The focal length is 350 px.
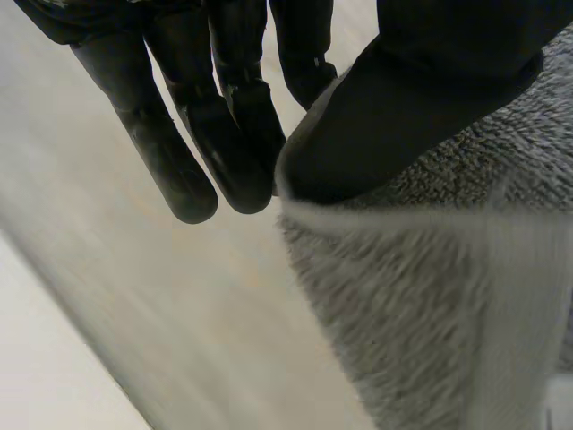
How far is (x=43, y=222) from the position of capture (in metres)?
0.504

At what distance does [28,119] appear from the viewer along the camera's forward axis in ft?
1.688

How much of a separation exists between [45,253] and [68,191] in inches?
3.72

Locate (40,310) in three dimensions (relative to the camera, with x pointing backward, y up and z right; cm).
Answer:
(-49.2, -13.1, -34.9)

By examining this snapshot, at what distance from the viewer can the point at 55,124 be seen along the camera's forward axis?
1.686 ft

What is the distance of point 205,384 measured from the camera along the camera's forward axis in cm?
47.4

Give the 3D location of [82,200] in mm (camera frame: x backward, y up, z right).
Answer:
(-503, 26, -295)

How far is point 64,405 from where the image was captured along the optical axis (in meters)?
0.473

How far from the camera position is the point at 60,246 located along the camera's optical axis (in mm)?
501

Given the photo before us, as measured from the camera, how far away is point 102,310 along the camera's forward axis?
0.493m

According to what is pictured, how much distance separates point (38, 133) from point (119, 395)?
1.294 feet

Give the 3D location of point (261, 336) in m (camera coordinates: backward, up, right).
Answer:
(-0.473, -0.160, -0.034)

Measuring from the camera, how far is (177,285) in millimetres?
486

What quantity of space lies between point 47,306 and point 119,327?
107 millimetres

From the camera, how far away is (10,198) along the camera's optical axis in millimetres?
507

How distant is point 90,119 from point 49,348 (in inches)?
12.95

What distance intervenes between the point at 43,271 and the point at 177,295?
0.200m

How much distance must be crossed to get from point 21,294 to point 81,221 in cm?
13.1
